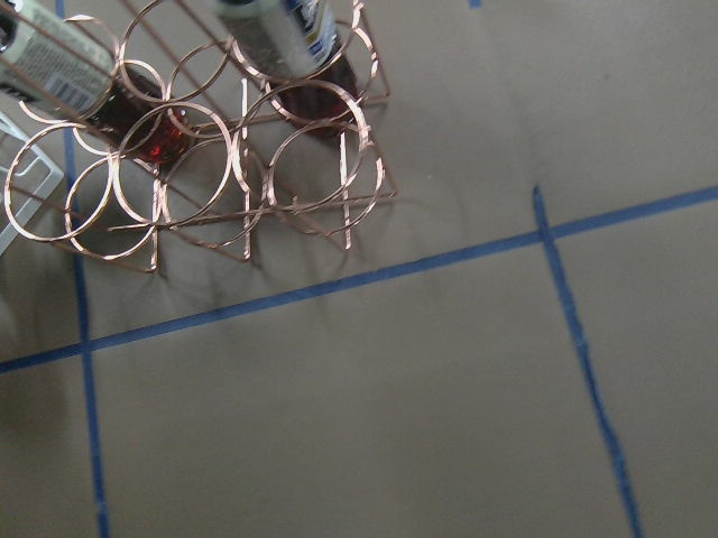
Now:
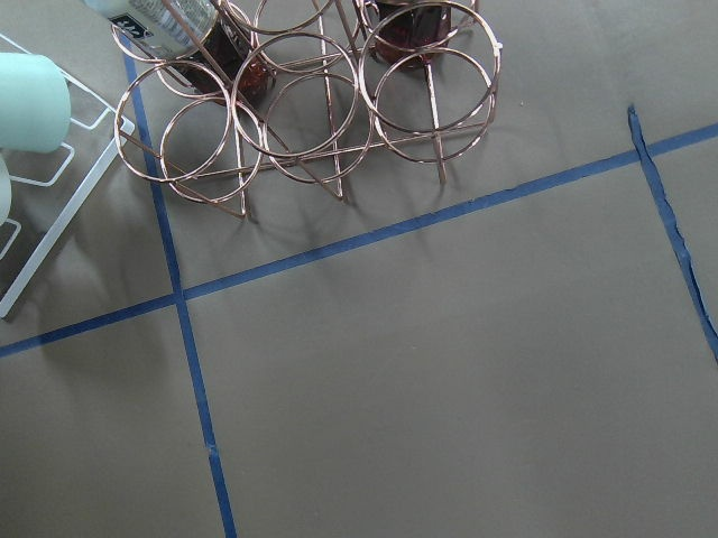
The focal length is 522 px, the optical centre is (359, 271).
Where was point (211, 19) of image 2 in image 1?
[106, 86]
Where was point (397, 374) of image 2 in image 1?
[286, 445]
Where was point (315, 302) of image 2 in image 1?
[214, 363]
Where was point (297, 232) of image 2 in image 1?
[204, 291]
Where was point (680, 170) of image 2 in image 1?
[581, 255]
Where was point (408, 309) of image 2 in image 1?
[303, 378]
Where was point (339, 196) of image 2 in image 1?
[241, 258]
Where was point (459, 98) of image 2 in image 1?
[370, 168]
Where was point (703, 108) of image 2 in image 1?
[608, 192]
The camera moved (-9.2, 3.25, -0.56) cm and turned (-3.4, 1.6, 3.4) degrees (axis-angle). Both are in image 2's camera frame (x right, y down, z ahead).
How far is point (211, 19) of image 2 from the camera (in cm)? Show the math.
In image 1: (106, 86)
Lens distortion: small
Without the rotation = (106, 86) rotated by (3.4, -1.6, -3.4) degrees = (70, 64)
Shift in x = 70 - 211 = -141 px
Pixels from centre = 70 - 359 = -289 px
Depth = (focal length * move right - pixels from centre * move ahead) / shift = (522 * (-9.2) - (-289) * (-0.56)) / (-141) = (-4802.4 - 161.84) / (-141) = -4964.24 / (-141) = 35.2 cm
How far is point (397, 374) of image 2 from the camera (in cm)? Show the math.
In image 1: (286, 445)
Lens distortion: small
Without the rotation = (286, 445) rotated by (3.4, -1.6, -3.4) degrees = (282, 416)
Shift in x = 282 - 397 = -115 px
Pixels from centre = 282 - 359 = -77 px
Depth = (focal length * move right - pixels from centre * move ahead) / shift = (522 * (-9.2) - (-77) * (-0.56)) / (-115) = (-4802.4 - 43.12) / (-115) = -4845.52 / (-115) = 42.1 cm
